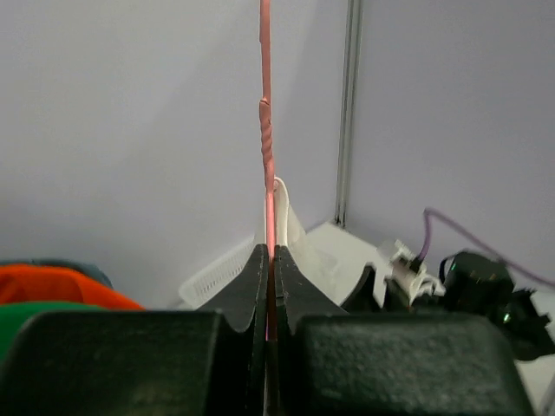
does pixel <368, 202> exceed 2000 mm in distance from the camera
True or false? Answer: false
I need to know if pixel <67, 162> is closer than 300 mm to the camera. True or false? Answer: false
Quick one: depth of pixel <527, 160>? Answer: The picture puts pixel <527, 160> at a depth of 731 mm.
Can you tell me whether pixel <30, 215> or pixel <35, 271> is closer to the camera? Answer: Looking at pixel <30, 215> and pixel <35, 271>, what sits nearer the lens is pixel <35, 271>.
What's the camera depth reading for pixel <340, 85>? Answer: The distance from the camera to pixel <340, 85> is 979 mm.
